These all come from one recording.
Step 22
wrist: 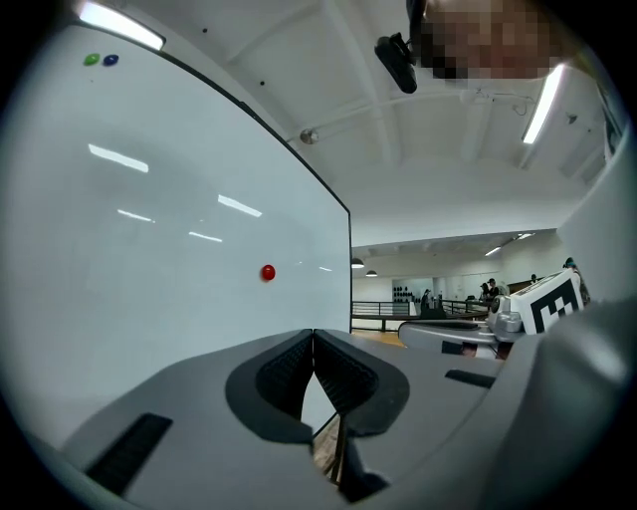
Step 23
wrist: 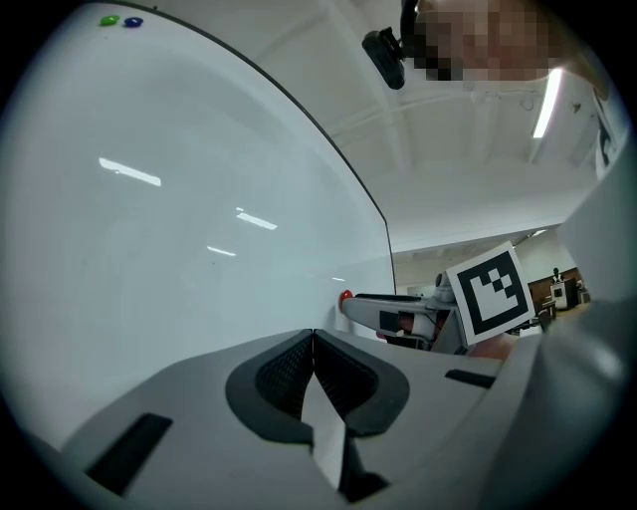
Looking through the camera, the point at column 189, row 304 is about 0.07 m away.
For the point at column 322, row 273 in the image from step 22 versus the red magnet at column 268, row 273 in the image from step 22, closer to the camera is the red magnet at column 268, row 273 in the image from step 22.
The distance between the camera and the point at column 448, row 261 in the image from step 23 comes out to 4.35 m.
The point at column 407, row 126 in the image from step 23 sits 1.62 m from the camera.
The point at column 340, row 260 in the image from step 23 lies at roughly 0.23 m from the camera.
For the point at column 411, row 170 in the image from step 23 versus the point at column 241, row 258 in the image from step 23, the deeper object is the point at column 411, row 170 in the image from step 23.
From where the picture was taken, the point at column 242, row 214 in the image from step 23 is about 0.11 m away.
